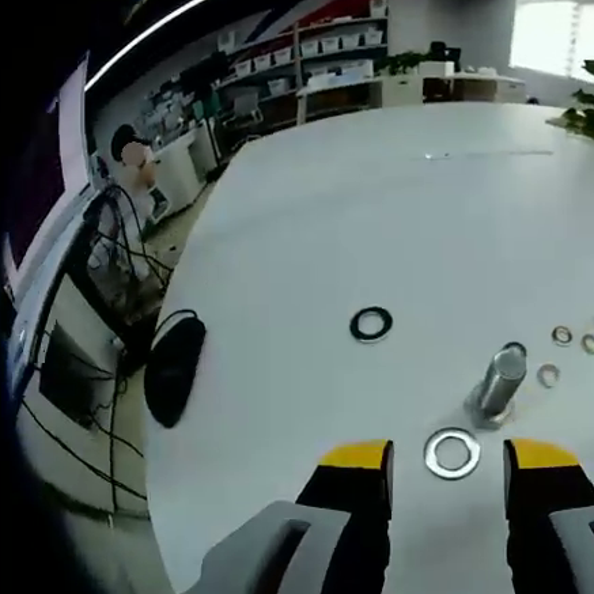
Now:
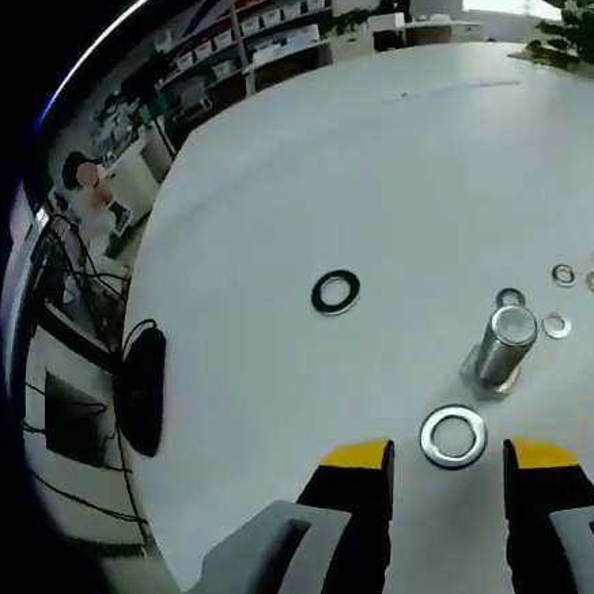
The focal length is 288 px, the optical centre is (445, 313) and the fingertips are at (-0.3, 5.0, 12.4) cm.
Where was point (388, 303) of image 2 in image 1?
[413, 341]
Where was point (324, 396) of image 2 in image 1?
[347, 407]
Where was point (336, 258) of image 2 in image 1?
[370, 294]
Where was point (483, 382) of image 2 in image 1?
[483, 412]
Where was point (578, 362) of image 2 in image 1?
[566, 410]
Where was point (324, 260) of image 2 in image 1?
[359, 295]
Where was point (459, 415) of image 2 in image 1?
[458, 437]
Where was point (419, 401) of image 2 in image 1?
[427, 422]
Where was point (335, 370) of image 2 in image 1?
[361, 388]
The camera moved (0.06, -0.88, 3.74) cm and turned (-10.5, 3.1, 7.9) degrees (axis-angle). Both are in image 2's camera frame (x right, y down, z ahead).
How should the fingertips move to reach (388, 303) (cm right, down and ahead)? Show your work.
Same point in image 1: (413, 341)
Lens distortion: small
Without the rotation = (413, 341) rotated by (10.5, -3.1, -7.9) degrees = (398, 293)
Disparity in x = 398 − 388 = 10 px
Pixels from centre = 398 − 445 = -47 px
Depth = (focal length × move right − pixels from centre × move ahead) ÷ disparity = (288 × 0.06 − (-47) × 3.74) ÷ 10 = (17.28 − (-175.78)) ÷ 10 = 193.06 ÷ 10 = 19.3 cm
Right of the camera = (x − centre x) × depth ÷ focal length = (388 − 445) × 19.3 ÷ 288 = -3.8 cm
Down from the camera = (y − centre y) × depth ÷ focal length = (303 − 313) × 19.3 ÷ 288 = -0.7 cm
From the fingertips = (right, down, depth) − fingertips = (-3.8, -0.7, 19.3) − (-0.3, 5.0, 12.4) = (-3.5, -5.7, 6.9) cm
Between the fingers? no
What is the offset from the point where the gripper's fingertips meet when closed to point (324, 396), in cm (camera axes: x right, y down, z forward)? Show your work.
Same point in image 1: (347, 407)
Lens distortion: noticeable, but triangulation still works here
Without the rotation = (347, 407) rotated by (10.5, -3.1, -7.9) degrees = (344, 366)
Disparity in y = 366 − 396 = -30 px
Pixels from centre = 366 − 313 = 53 px
Depth = (focal length × move down − pixels from centre × move ahead) ÷ disparity = (288 × (-0.88) − 53 × 3.74) ÷ (-30) = (-253.44 − 198.22) ÷ (-30) = -451.66 ÷ (-30) = 15.1 cm
Right of the camera ≈ -7.0 cm
Down from the camera ≈ 4.7 cm
From the fingertips = (right, down, depth) − fingertips = (-7.0, 4.7, 15.1) − (-0.3, 5.0, 12.4) = (-6.7, -0.3, 2.7) cm
Between the fingers? no
